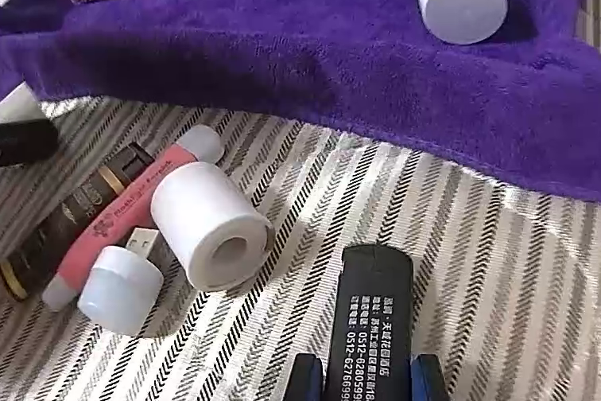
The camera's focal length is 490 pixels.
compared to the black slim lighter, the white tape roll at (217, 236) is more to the left in this shot.
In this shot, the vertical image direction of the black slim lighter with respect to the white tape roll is down.
